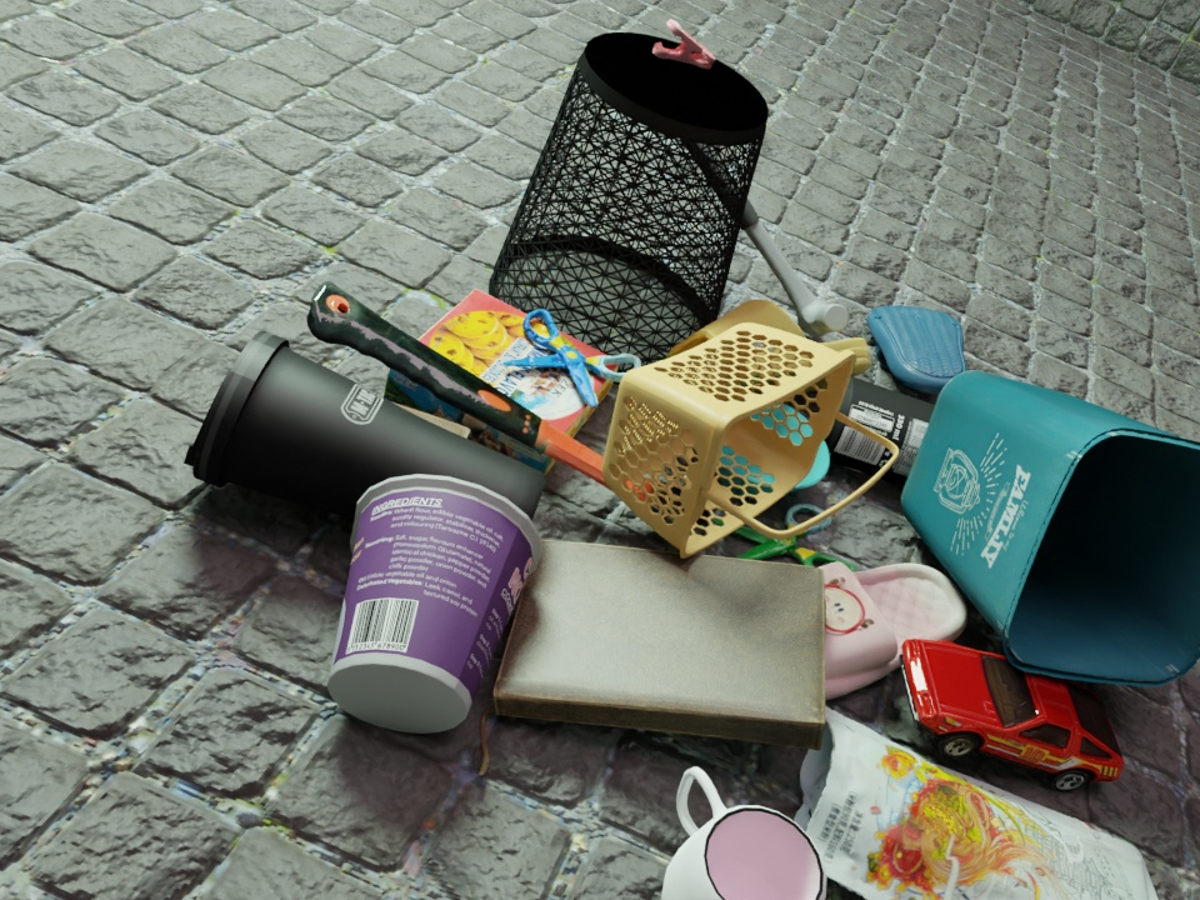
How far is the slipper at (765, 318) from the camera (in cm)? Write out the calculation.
Edges: (673, 346), (871, 364)
Real size across the line of sight: about 18.1 cm
Size in pixels = sqrt((871 - 673)^2 + (364 - 346)^2) = 199 px
Focal length: about 1150 px
Depth = focal length * real size / size in pixels = 1150 * 18.1 / 199 = 104.6 cm
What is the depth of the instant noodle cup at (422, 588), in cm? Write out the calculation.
Edges: (456, 478), (417, 733)
Real size across the line of sight: about 16.0 cm
Size in pixels = sqrt((456 - 417)^2 + (733 - 478)^2) = 258 px
Depth = focal length * real size / size in pixels = 1150 * 16.0 / 258 = 71.3 cm
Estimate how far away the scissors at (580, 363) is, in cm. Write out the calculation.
Edges: (530, 311), (639, 366)
Real size across the line of sight: about 10.2 cm
Size in pixels = sqrt((639 - 530)^2 + (366 - 311)^2) = 122 px
Depth = focal length * real size / size in pixels = 1150 * 10.2 / 122 = 96.1 cm
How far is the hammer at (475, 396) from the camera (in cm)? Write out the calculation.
Edges: (313, 297), (604, 482)
Real size across the line of sight: about 25.7 cm
Size in pixels = sqrt((604 - 313)^2 + (482 - 297)^2) = 345 px
Depth = focal length * real size / size in pixels = 1150 * 25.7 / 345 = 85.7 cm
